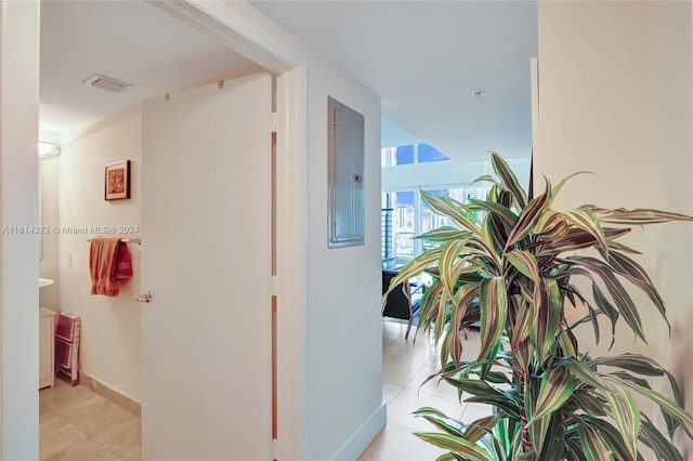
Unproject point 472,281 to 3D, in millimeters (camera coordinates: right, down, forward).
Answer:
(291, 119, 750)

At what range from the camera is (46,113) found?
245 cm

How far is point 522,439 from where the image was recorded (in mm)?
716

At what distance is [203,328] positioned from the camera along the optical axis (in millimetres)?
1649

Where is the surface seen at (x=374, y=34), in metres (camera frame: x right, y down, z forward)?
(0.12, -0.88, 1.46)

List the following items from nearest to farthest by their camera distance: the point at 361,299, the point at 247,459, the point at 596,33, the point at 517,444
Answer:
1. the point at 517,444
2. the point at 596,33
3. the point at 247,459
4. the point at 361,299

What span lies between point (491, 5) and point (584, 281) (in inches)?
42.9

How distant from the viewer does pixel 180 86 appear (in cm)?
205

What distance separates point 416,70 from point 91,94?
210cm

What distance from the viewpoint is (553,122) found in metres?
1.06

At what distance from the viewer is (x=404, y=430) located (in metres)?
2.25

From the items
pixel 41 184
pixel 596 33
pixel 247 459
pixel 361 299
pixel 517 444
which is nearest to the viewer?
pixel 517 444

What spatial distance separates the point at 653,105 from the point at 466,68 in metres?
1.04

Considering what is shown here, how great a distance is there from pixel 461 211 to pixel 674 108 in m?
0.62

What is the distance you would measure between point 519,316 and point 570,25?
0.99 metres

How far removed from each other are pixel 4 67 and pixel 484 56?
183cm

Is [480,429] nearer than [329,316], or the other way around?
[480,429]

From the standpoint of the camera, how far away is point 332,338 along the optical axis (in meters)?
1.77

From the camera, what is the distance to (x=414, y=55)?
1646mm

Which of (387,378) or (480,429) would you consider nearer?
(480,429)

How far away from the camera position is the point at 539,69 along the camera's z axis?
1.09 m

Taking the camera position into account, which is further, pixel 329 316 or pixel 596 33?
pixel 329 316

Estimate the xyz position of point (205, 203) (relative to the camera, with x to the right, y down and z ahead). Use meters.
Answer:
(-0.71, -0.13, 1.64)
